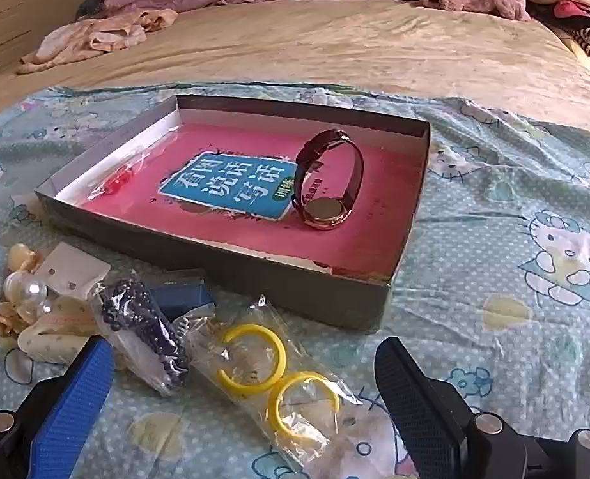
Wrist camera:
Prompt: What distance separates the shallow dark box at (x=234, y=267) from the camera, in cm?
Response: 23 cm

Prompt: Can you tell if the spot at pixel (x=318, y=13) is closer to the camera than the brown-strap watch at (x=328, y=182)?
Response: Nope

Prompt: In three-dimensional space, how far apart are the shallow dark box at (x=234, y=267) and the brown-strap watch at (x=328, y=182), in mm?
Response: 142 mm

